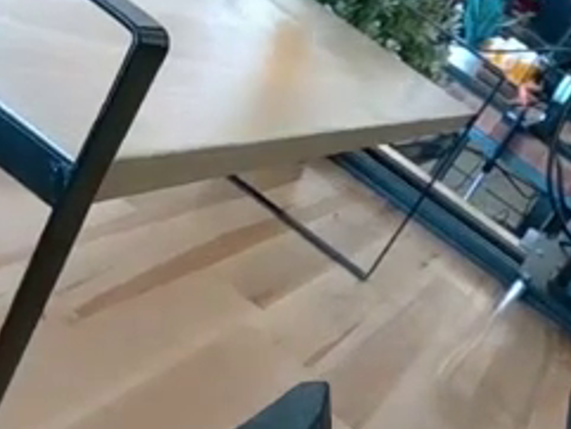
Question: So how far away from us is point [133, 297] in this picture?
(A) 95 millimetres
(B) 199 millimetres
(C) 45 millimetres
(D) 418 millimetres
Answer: D

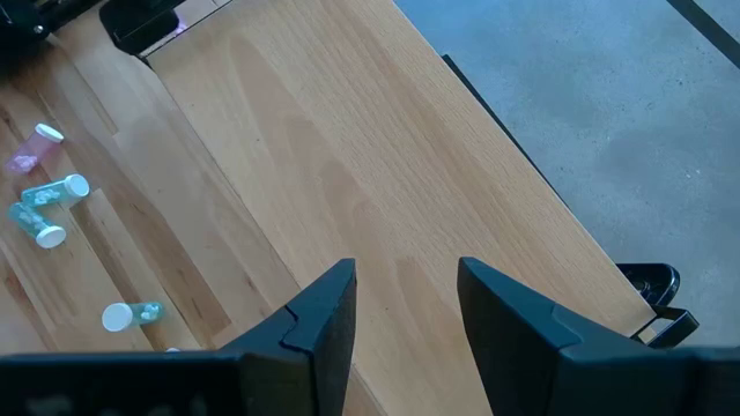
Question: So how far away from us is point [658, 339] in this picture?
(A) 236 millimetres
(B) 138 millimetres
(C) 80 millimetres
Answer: A

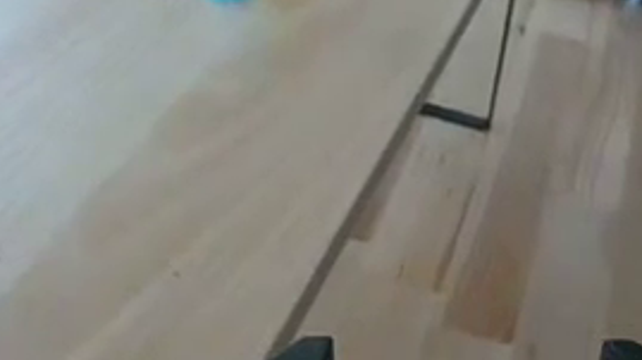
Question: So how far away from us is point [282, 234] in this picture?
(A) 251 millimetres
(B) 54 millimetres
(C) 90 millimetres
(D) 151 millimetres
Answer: A

